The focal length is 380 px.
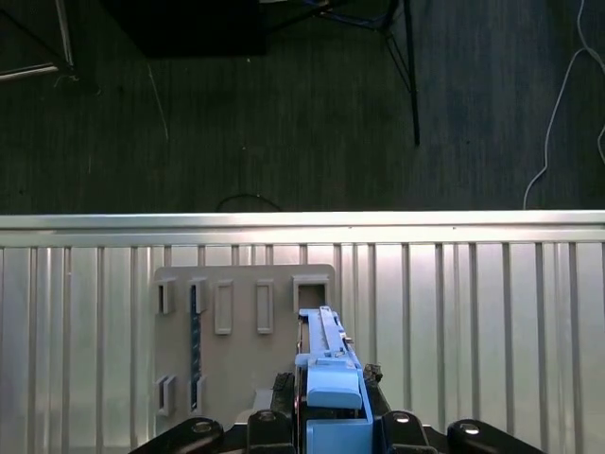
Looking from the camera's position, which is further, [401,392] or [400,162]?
[400,162]

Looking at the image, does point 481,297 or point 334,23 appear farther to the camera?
point 334,23

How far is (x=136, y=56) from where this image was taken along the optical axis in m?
1.25

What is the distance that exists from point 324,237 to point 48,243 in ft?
1.05

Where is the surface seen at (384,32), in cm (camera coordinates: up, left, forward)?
(62.7, -25.9, 117.4)

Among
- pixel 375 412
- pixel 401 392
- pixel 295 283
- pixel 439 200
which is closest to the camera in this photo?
pixel 375 412

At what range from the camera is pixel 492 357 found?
426 mm

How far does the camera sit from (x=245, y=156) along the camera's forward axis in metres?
1.22

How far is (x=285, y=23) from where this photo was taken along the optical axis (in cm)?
116.7

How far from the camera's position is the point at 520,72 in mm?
1206

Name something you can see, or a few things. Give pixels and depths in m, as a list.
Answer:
- disk [326, 365]: 0.142 m
- grey fixture plate [240, 304]: 0.418 m

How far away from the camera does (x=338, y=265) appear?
0.43m

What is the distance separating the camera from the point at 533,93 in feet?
3.94

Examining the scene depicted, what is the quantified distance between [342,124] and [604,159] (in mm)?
854

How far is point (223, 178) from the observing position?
4.010 feet

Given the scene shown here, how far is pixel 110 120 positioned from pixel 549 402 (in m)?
1.37

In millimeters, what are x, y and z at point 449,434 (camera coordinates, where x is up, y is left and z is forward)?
(-58, -42, 105)

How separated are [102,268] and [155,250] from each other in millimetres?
67
